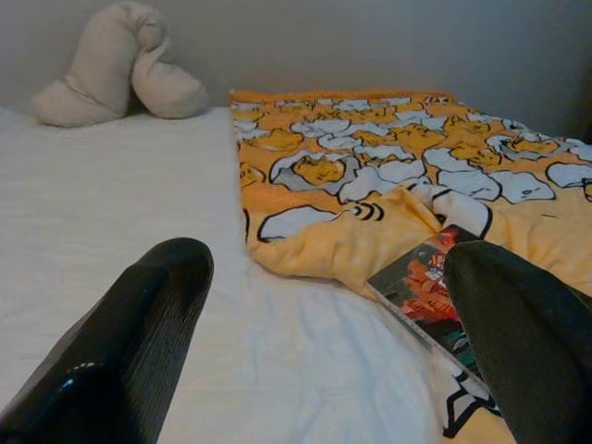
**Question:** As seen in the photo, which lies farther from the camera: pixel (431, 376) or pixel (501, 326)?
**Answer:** Pixel (431, 376).

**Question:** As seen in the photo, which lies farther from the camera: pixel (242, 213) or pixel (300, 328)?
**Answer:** Pixel (242, 213).

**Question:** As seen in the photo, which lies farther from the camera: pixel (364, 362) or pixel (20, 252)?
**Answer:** Pixel (20, 252).

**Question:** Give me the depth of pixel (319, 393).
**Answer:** Roughly 317 millimeters.

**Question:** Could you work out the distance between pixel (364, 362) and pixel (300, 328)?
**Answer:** Roughly 71 millimeters.

